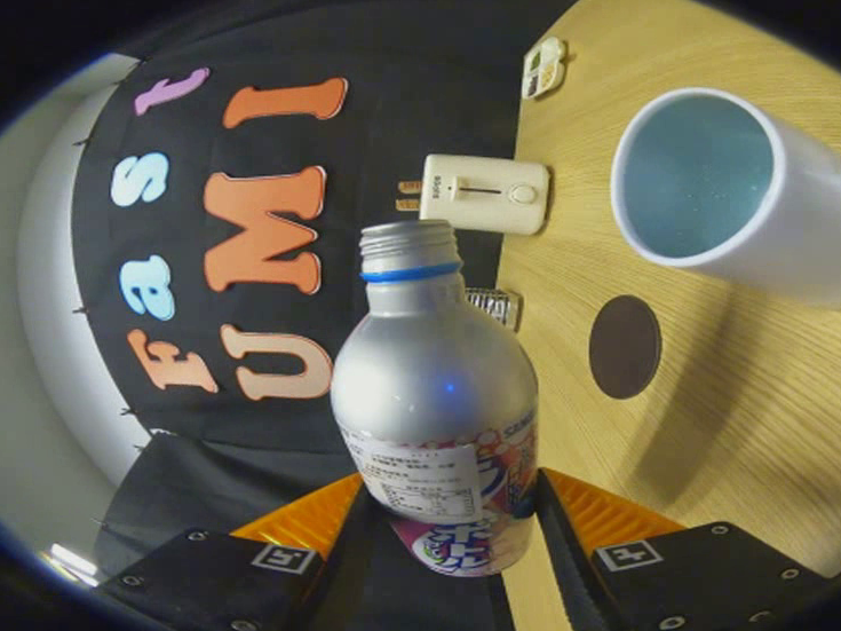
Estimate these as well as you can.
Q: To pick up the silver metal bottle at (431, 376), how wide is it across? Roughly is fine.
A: 6 centimeters.
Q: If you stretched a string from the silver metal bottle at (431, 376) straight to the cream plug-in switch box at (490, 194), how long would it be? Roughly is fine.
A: 39 centimeters.
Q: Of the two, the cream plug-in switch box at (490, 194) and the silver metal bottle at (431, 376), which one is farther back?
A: The cream plug-in switch box.
